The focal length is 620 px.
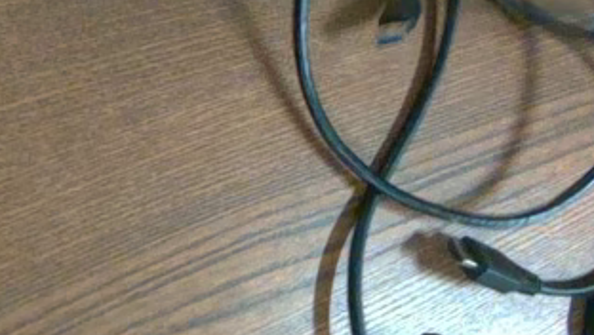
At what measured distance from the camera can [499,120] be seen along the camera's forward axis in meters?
0.319

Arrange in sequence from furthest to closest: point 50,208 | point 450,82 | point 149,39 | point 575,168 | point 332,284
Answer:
point 575,168
point 450,82
point 332,284
point 149,39
point 50,208

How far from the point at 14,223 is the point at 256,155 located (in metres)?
0.097

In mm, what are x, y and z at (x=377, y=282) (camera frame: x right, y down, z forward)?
(32, 48, 270)

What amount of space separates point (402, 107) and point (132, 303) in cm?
15.0

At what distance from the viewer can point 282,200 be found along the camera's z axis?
254mm

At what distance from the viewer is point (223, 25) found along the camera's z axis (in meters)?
0.253

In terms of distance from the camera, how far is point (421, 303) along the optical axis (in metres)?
0.280

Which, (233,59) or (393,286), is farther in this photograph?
(393,286)

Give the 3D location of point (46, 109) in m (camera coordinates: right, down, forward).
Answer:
(-0.091, -0.021, 0.213)

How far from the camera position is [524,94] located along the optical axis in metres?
0.329

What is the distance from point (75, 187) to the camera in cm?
21.4

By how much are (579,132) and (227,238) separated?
204 millimetres

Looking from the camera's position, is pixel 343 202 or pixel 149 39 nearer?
pixel 149 39

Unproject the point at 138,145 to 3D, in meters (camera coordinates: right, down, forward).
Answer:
(-0.060, -0.008, 0.228)

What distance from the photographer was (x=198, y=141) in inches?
9.45

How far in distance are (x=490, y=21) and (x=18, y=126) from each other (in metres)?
0.235

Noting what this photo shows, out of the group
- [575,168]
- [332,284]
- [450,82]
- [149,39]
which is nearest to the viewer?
[149,39]

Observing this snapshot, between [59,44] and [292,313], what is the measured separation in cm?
13.7

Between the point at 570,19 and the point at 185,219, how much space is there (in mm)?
243

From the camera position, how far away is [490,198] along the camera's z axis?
307 millimetres

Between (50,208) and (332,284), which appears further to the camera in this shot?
(332,284)

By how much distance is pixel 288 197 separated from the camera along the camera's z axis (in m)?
0.256
